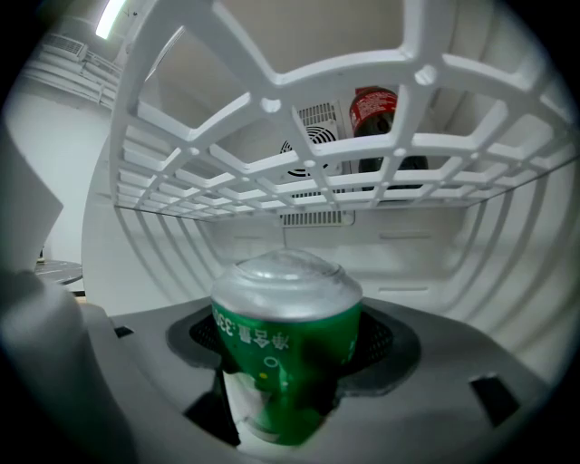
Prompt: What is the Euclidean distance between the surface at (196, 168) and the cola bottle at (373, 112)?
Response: 25.5cm

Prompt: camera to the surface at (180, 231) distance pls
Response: 17.3cm

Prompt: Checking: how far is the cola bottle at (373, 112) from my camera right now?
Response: 8.7cm

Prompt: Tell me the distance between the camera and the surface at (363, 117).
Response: 9.5cm

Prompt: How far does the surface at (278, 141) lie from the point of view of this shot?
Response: 19.3cm

